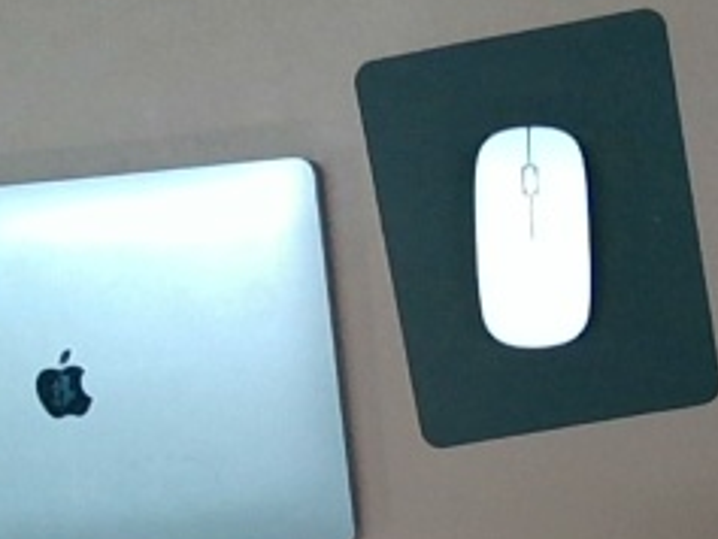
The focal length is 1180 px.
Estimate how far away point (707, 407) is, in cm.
63.4
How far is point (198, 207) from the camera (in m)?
0.62
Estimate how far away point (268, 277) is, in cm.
62.2
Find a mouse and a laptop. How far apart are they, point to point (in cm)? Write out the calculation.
Mouse: at (528, 174), depth ≈ 60.1 cm
Laptop: at (65, 373), depth ≈ 63.7 cm
Gap across the image ≈ 27.1 cm
Depth gap = 63.7 − 60.1 = 3.6 cm
Distance = √(gap across the image² + depth gap²) = √(27.1² + 3.6²) = 27.3 cm
